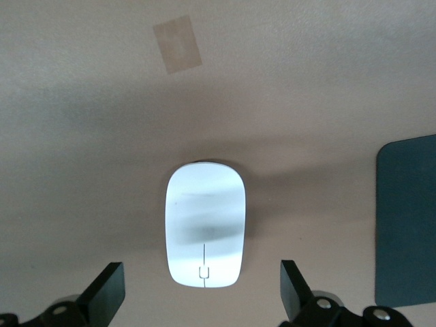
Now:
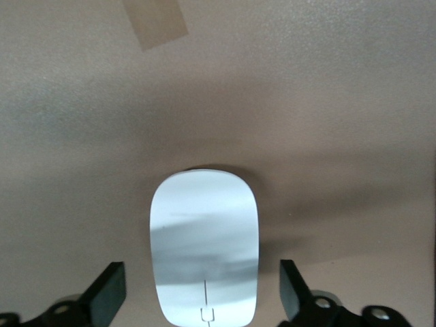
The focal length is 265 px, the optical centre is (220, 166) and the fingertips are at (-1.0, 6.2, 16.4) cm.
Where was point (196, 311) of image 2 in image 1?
[195, 269]
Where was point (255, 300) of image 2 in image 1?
[241, 261]
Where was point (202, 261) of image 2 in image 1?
[203, 229]
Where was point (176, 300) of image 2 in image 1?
[181, 261]
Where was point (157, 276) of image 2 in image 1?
[169, 240]
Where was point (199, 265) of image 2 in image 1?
[201, 231]
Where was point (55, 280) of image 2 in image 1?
[83, 244]
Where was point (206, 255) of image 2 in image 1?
[207, 224]
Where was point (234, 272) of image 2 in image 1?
[227, 238]
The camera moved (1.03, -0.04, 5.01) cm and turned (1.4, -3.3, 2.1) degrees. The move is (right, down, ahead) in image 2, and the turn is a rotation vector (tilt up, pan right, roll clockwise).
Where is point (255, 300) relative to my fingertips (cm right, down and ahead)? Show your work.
Same point in image 1: (241, 261)
Lens distortion: small
Without the rotation = (241, 261) rotated by (-1.4, 3.3, -2.1) degrees = (260, 268)
Parallax in y = 268 − 300 = -32 px
Pixels from centre = 268 − 166 = 102 px
Depth = (focal length × move down − pixels from centre × move ahead) ÷ parallax = (265 × (-0.04) − 102 × 5.01) ÷ (-32) = (-10.6 − 511.02) ÷ (-32) = -521.62 ÷ (-32) = 16.3 cm
Right of the camera = (x − centre x) × depth ÷ focal length = (255 − 220) × 16.3 ÷ 265 = 2.2 cm
Down from the camera = (y − centre y) × depth ÷ focal length = (300 − 166) × 16.3 ÷ 265 = 8.2 cm
Offset = (right, down, depth) − fingertips = (2.2, 8.2, 16.3) − (-1.0, 6.2, 16.4) = (3.2, 2.0, -0.1) cm
Between the fingers? no
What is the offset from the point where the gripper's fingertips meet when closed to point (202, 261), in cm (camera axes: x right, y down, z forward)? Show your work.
Same point in image 1: (203, 229)
Lens distortion: small
Without the rotation = (203, 229) rotated by (-1.4, 3.3, -2.1) degrees = (221, 236)
Parallax in y = 236 − 261 = -25 px
Pixels from centre = 236 − 166 = 70 px
Depth = (focal length × move down − pixels from centre × move ahead) ÷ parallax = (265 × (-0.04) − 70 × 5.01) ÷ (-25) = (-10.6 − 350.7) ÷ (-25) = -361.3 ÷ (-25) = 14.5 cm
Right of the camera = (x − centre x) × depth ÷ focal length = (202 − 220) × 14.5 ÷ 265 = -1.0 cm
Down from the camera = (y − centre y) × depth ÷ focal length = (261 − 166) × 14.5 ÷ 265 = 5.2 cm
Offset = (right, down, depth) − fingertips = (-1.0, 5.2, 14.5) − (-1.0, 6.2, 16.4) = (0.0, -1.0, -1.9) cm
Between the fingers? maybe
